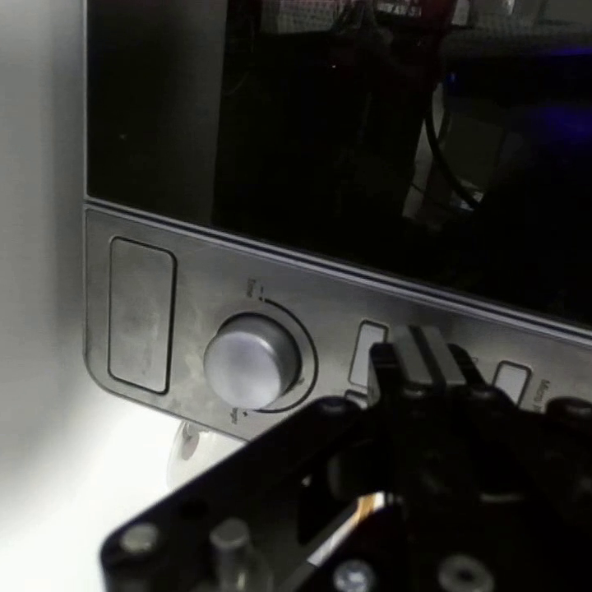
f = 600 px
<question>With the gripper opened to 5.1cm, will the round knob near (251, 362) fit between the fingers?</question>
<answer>yes</answer>
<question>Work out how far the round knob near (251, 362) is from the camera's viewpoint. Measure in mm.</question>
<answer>203mm</answer>
